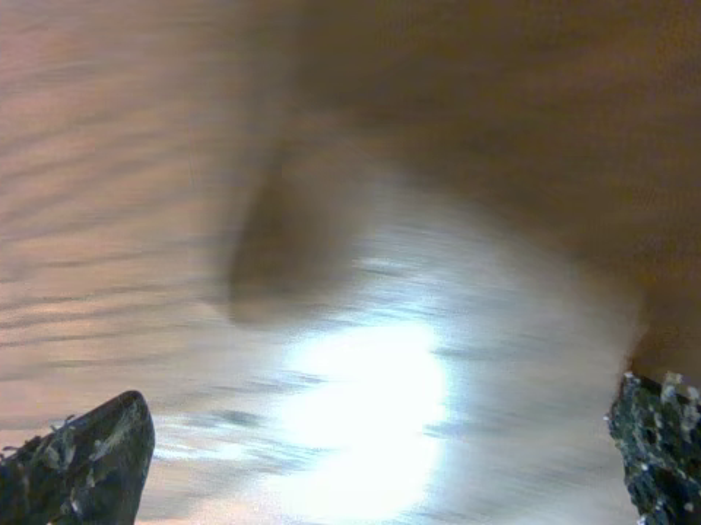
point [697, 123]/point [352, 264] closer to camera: point [697, 123]
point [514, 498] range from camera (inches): 4.4
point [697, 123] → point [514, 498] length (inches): 3.5
